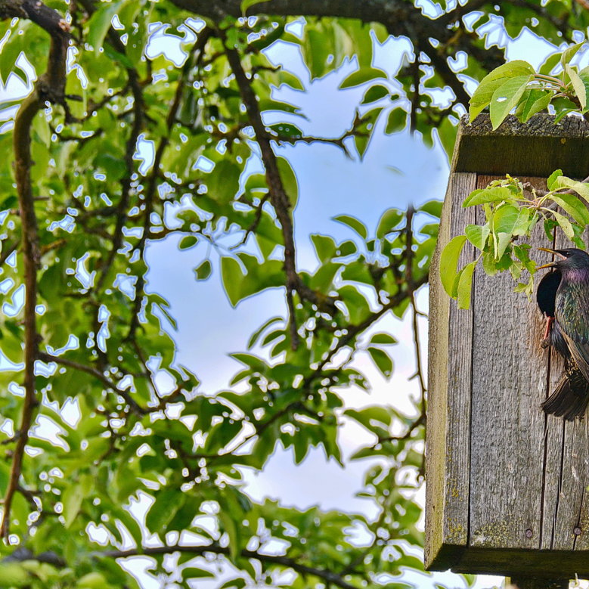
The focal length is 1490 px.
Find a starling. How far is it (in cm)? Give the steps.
Pixel: (577, 331)
Edge pixels: (568, 248), (582, 414)
Span in pixels = √((582 - 568)² + (414 - 248)²) = 167 px
True span ≈ 16.8 cm
Depth = focal length × true span / span in pixels = 1490 × 16.8 / 167 = 149.9 cm
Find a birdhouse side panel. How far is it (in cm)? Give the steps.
Pixel: (447, 393)
Edge pixels: (444, 566), (458, 172)
Span in pixels = √((458 - 444)² + (566 - 172)²) = 394 px
True span ≈ 39.8 cm
Depth = focal length × true span / span in pixels = 1490 × 39.8 / 394 = 150.5 cm
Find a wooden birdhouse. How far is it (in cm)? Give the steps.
Pixel: (509, 380)
Edge pixels: (534, 584), (537, 116)
Span in pixels = √((537 - 534)² + (584 - 116)²) = 468 px
True span ≈ 47.1 cm
Depth = focal length × true span / span in pixels = 1490 × 47.1 / 468 = 150.0 cm
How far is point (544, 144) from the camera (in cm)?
153.2
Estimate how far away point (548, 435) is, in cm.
148.6
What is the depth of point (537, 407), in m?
1.49
